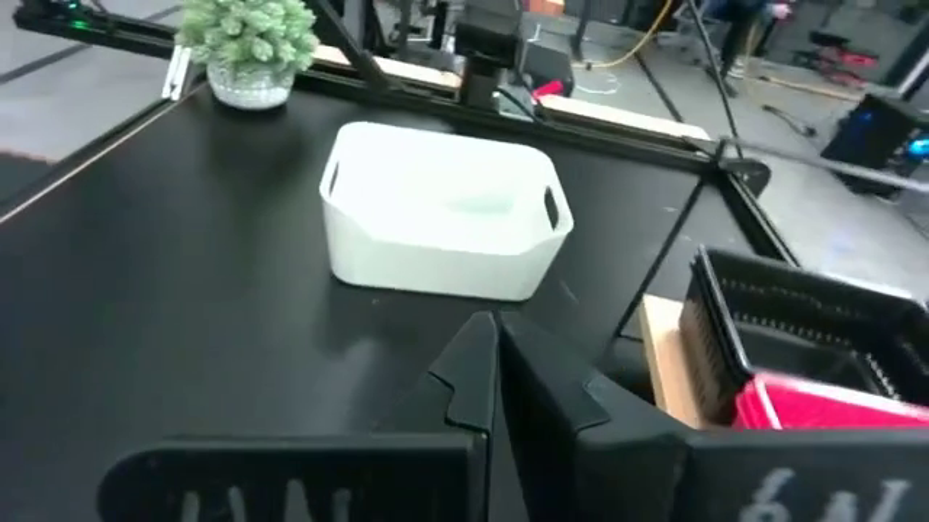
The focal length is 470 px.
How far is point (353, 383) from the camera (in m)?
0.333
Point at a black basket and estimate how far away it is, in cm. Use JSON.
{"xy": [775, 318], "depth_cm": 34.6}
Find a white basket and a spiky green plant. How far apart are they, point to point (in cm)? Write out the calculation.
White basket: pixel (450, 222), depth ≈ 50.1 cm
Spiky green plant: pixel (247, 35), depth ≈ 54.8 cm
Gap in the image plane ≈ 32.7 cm
Depth gap = 54.8 - 50.1 = 4.7 cm
Total distance = √(gap in the image plane² + depth gap²) = √(32.7² + 4.7²) = 33.0 cm
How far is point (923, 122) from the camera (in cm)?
268.4
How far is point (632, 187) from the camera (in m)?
0.636
